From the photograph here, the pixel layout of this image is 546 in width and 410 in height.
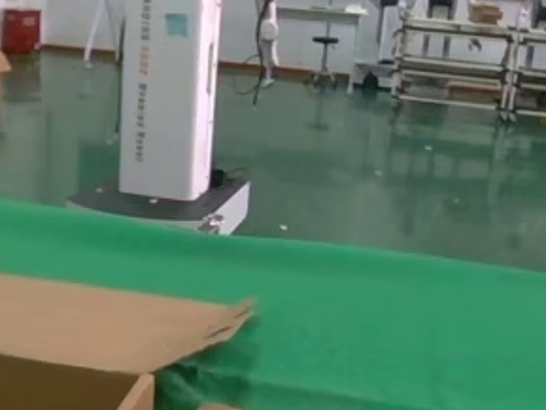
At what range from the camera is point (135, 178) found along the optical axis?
266.4 cm

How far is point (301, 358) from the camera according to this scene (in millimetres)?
585

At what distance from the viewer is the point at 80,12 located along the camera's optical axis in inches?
277.18

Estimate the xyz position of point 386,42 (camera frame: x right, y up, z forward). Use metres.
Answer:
(0.992, 1.421, 6.447)

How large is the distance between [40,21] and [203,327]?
714.6 cm

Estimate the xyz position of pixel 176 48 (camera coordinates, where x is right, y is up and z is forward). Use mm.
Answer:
(-326, 532, 2513)

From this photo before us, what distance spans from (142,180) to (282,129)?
101.53 inches

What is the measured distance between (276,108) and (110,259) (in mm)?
5116

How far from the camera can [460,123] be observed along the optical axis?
576.8 centimetres

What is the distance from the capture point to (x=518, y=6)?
20.644 feet

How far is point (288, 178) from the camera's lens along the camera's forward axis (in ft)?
13.438

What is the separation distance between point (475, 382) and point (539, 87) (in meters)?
5.848

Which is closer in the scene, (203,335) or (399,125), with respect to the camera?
(203,335)

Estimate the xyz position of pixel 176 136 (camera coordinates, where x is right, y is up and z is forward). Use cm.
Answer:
(-33.7, 23.9, 260.4)

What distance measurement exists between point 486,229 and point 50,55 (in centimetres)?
504.4

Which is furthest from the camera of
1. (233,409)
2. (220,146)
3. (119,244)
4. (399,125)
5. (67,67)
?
(67,67)

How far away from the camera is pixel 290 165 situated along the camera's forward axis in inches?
171.14

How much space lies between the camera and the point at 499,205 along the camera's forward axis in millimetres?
3917

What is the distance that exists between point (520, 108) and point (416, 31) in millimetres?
1070

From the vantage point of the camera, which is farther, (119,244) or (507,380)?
(119,244)

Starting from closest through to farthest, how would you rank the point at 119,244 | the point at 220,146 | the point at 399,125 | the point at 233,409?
the point at 233,409 < the point at 119,244 < the point at 220,146 < the point at 399,125

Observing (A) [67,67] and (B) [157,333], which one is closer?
(B) [157,333]

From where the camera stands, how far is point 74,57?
713.7cm
